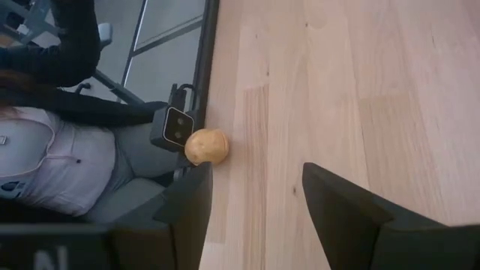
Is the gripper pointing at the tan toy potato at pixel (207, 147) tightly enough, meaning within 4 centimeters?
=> no
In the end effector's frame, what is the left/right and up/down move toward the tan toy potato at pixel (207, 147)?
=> 0.046 meters left, then 0.053 meters down
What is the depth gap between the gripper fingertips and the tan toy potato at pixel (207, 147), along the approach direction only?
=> ~0.154 meters
